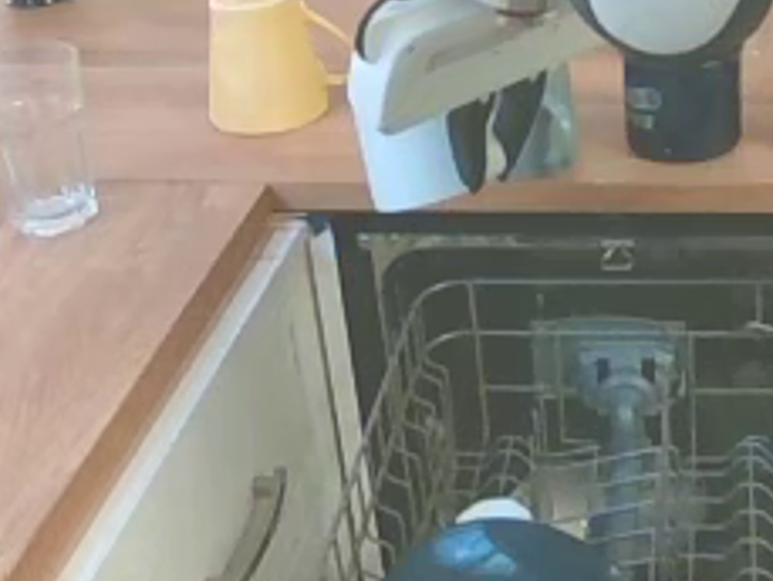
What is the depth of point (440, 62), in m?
0.75
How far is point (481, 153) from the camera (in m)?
0.85
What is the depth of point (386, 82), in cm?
73.3
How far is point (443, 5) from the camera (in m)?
0.73
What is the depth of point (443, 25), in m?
0.73
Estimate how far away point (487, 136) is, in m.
0.84
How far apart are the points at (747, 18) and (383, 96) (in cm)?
22.6
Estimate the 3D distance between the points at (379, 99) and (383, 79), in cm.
1.4
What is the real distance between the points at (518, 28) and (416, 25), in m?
0.08
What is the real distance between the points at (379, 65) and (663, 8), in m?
0.20
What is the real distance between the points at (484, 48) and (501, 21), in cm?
1.8
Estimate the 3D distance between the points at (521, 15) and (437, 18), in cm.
5.4
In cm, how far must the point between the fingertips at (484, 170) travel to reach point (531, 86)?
8.0
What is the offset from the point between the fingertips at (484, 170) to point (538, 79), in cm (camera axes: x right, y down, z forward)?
3.4, -5.9, -5.0
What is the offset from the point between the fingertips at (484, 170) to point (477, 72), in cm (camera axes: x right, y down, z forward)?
-0.3, -6.2, -10.8
